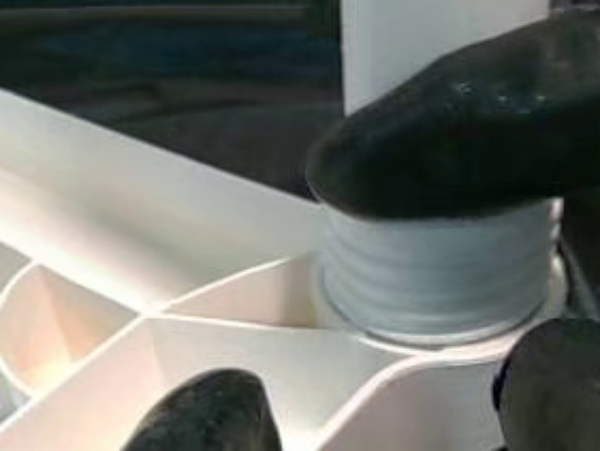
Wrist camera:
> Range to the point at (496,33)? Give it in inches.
5.7
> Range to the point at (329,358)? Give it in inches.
6.7
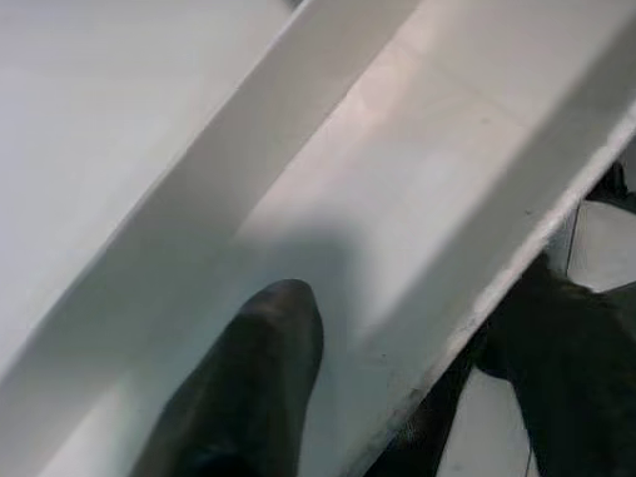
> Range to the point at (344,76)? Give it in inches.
5.0
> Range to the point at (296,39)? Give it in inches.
4.3
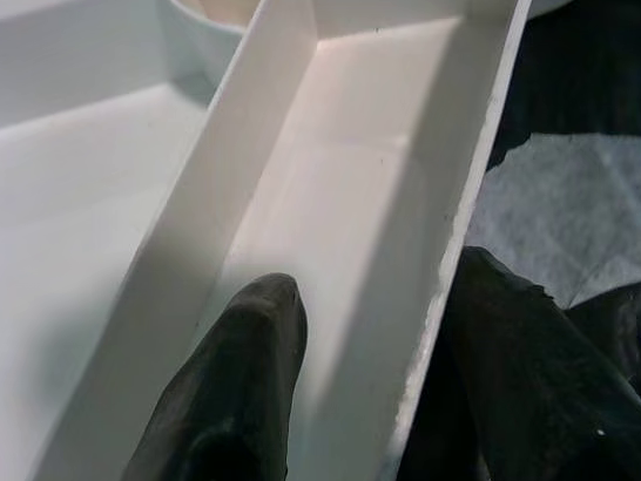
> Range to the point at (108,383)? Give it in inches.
4.1
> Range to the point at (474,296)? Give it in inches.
3.3
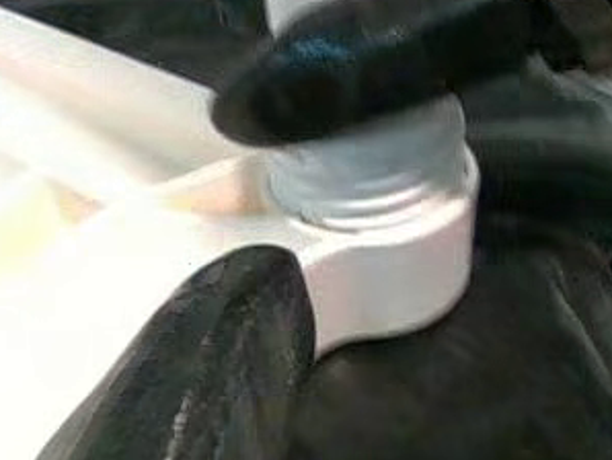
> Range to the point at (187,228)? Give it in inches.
8.4
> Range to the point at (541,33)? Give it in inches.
6.2
